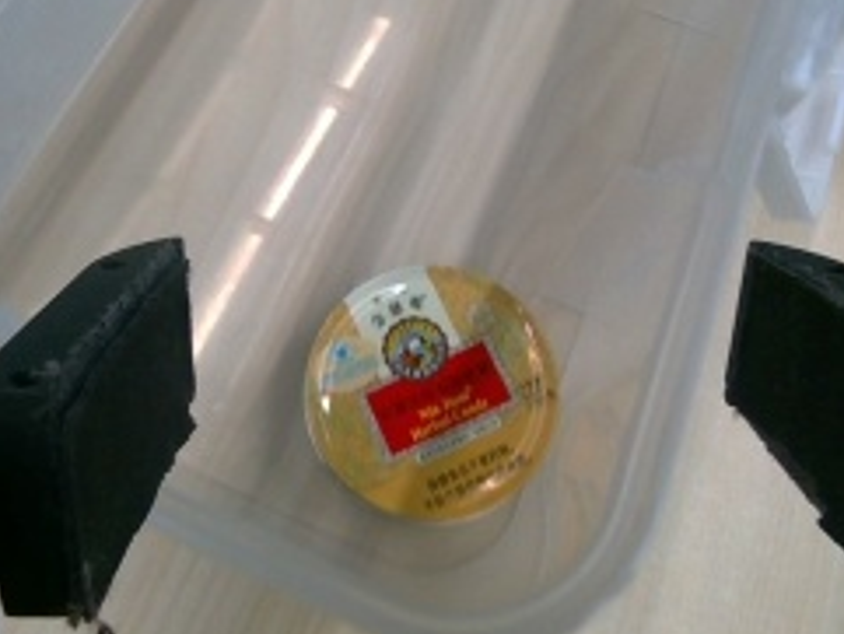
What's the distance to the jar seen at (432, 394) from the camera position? The jar seen at (432, 394) is at a depth of 20.7 centimetres.
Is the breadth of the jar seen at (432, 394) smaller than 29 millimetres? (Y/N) N
